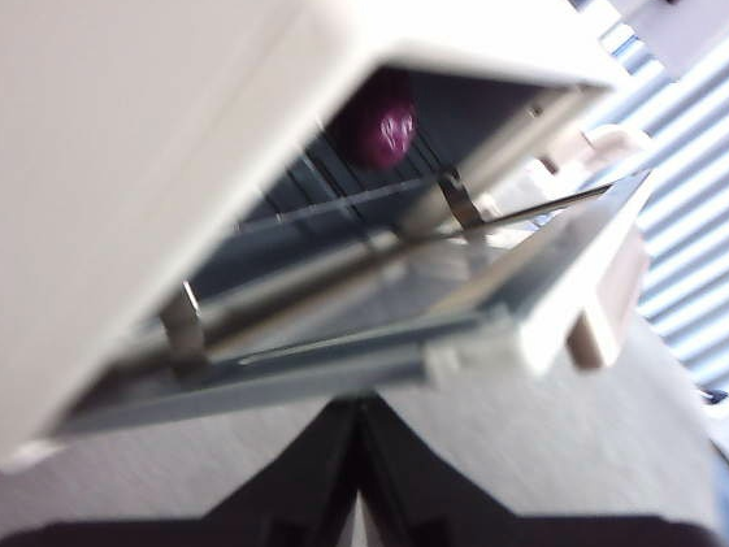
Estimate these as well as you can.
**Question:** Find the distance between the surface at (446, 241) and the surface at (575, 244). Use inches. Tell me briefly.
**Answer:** The Euclidean distance from the surface at (446, 241) to the surface at (575, 244) measures 9.3 inches.

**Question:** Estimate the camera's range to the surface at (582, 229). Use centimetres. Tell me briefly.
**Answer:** The surface at (582, 229) is at a depth of 17.0 centimetres.

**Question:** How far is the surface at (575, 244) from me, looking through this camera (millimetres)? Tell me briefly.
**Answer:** The z-distance from the camera to the surface at (575, 244) is 148 millimetres.

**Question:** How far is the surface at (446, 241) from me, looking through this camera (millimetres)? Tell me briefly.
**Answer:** The distance between the lens and the surface at (446, 241) is 383 millimetres.

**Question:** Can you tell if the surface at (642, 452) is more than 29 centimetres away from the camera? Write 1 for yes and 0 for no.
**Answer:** 1

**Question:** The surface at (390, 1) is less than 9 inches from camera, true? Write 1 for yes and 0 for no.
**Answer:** 1

